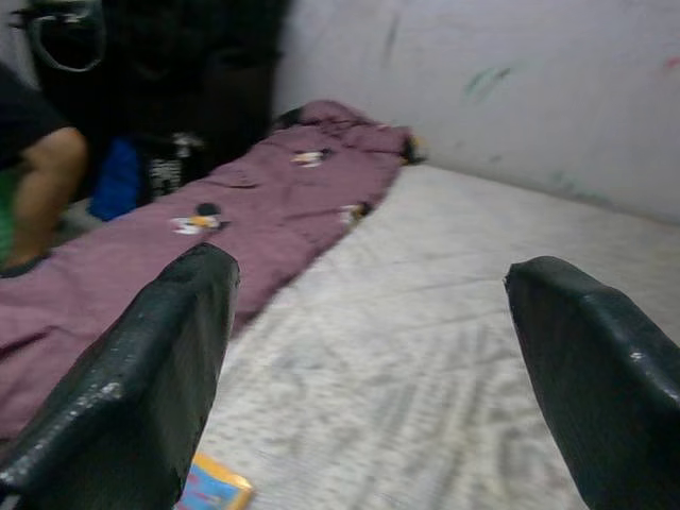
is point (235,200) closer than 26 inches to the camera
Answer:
No
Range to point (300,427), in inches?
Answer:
19.9
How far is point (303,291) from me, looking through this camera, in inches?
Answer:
28.9
